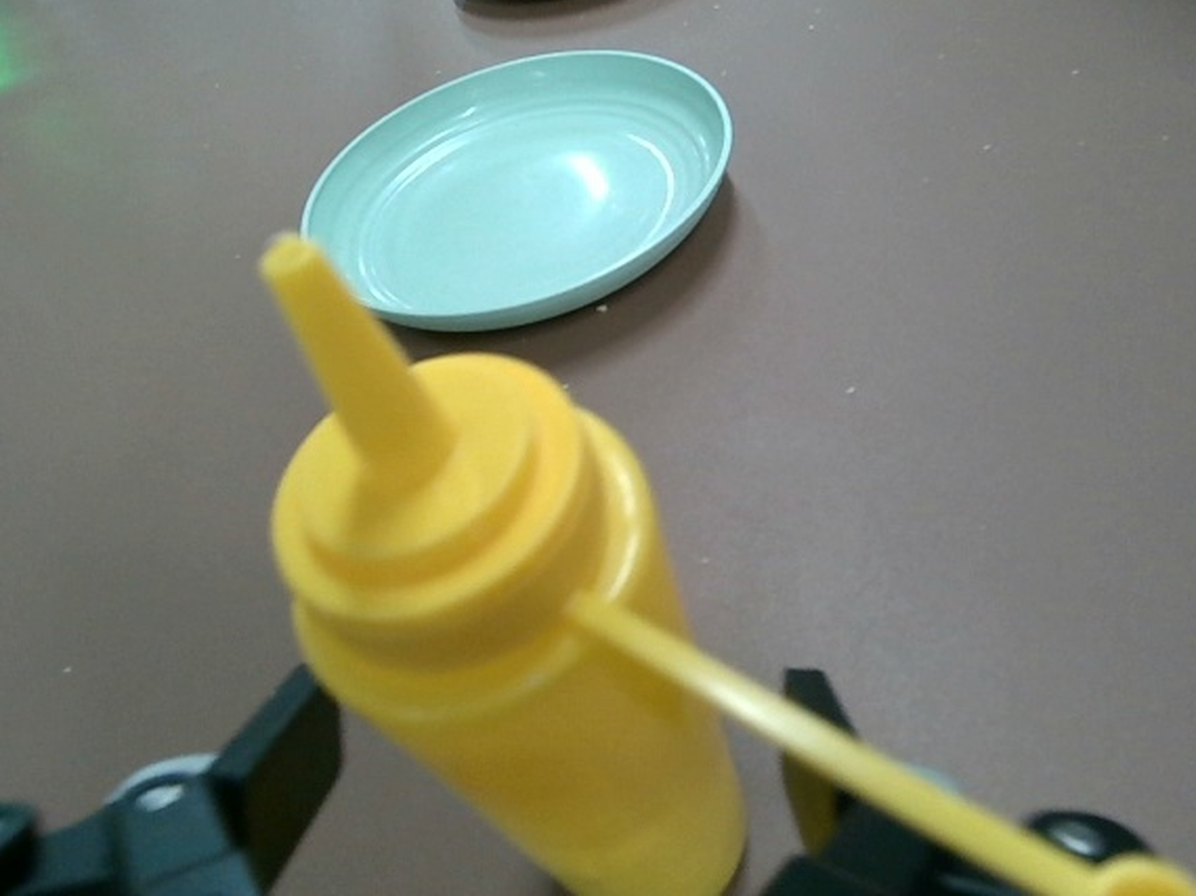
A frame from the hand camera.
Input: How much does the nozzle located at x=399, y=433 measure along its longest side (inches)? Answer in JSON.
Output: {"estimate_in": 1.1}
